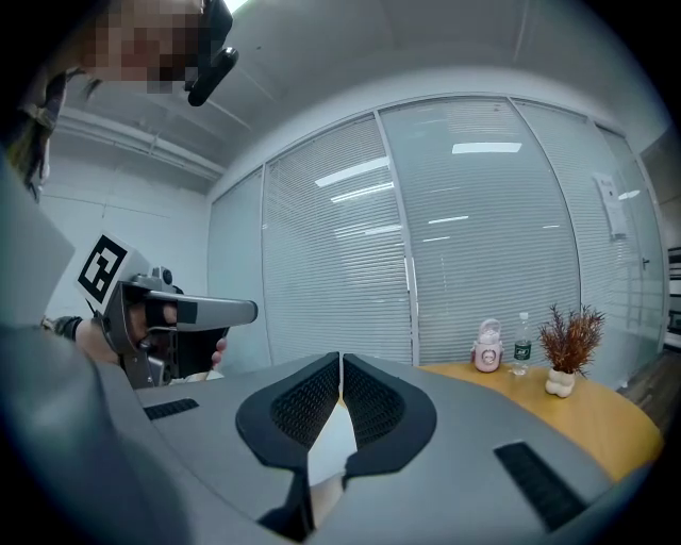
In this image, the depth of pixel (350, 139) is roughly 92.6 centimeters.
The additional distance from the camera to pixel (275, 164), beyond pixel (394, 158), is 37.7 centimeters.
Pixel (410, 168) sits 77.3 centimeters from the camera.
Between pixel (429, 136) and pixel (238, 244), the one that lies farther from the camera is pixel (238, 244).
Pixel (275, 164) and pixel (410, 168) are 110.9 centimeters apart.
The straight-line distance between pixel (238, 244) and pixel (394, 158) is 140.2 centimeters.
